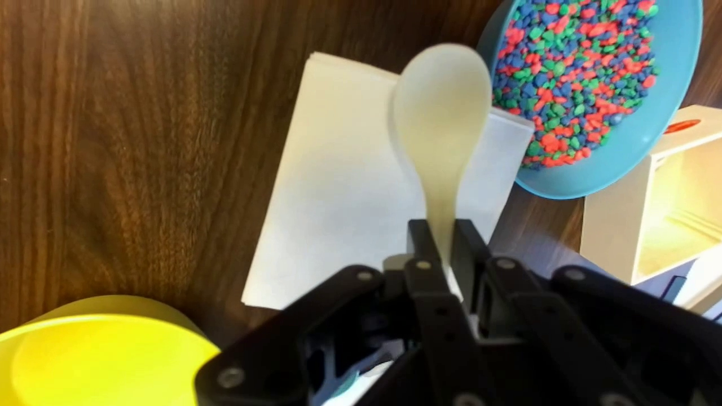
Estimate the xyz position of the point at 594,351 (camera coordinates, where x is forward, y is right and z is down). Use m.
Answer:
(0.083, 0.046, 0.030)

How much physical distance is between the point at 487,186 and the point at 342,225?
81 mm

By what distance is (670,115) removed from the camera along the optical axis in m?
0.31

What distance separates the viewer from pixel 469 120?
168mm

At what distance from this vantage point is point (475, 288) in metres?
0.14

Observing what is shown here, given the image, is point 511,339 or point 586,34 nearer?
point 511,339

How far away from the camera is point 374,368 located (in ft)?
1.31

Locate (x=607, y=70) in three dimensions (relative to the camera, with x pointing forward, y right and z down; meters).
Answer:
(0.318, 0.186, -0.103)

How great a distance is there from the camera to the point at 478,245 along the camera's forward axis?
0.14m

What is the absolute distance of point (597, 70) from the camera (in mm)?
315

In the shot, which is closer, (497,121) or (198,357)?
(497,121)

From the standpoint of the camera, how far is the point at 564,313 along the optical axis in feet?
0.32

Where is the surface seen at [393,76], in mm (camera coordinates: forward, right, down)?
(179, 13, -55)

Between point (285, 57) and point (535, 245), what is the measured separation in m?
0.30

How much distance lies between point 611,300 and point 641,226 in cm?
30.6

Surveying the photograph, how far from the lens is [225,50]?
251mm

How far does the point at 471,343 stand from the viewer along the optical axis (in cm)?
8.6

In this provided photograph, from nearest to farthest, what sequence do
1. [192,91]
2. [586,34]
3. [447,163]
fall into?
[447,163]
[192,91]
[586,34]

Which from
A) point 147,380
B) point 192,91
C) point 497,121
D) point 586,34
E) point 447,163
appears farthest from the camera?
point 147,380

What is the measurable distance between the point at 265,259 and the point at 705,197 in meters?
0.46

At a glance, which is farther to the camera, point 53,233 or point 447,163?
point 53,233

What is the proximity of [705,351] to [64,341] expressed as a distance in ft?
1.14

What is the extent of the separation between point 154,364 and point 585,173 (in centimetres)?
36.5
